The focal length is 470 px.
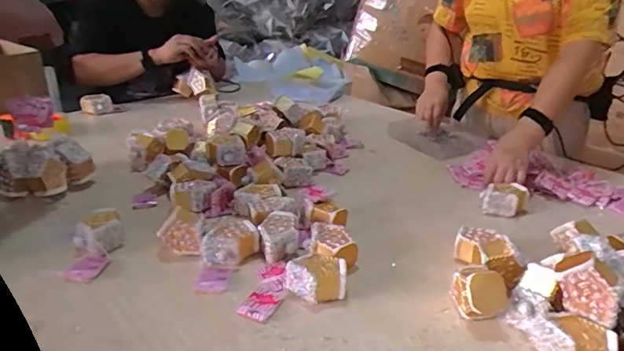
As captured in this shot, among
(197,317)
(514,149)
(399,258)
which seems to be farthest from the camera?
(514,149)

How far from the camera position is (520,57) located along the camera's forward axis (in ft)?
3.95

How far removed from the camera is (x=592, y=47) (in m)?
1.04

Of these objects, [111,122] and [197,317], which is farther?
[111,122]

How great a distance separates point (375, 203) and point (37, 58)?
1446 millimetres

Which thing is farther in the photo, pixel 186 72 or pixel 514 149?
pixel 186 72

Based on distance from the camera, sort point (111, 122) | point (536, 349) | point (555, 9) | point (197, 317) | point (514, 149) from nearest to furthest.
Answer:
point (536, 349) → point (197, 317) → point (514, 149) → point (555, 9) → point (111, 122)

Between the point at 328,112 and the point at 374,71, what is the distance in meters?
1.55

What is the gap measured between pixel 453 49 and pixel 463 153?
45.9cm

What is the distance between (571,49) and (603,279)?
27.01 inches

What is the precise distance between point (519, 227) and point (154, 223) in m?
0.72

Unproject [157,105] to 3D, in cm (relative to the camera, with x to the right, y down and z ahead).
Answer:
(-57.6, -25.9, 174.9)

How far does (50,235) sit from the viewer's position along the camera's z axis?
892 millimetres

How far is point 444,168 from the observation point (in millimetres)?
1133

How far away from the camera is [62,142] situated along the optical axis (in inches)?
42.85

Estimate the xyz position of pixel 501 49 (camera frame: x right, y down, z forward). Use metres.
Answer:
(0.499, -0.331, 1.232)

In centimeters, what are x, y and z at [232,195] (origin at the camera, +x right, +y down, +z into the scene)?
(-16.0, 4.0, 94.1)

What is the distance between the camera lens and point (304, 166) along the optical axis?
105.7 centimetres

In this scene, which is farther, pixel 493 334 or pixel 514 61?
pixel 514 61

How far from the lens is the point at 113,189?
3.508ft

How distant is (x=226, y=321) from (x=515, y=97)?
98.4 centimetres

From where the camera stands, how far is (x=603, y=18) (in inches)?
41.33

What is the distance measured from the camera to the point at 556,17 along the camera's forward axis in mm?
1108
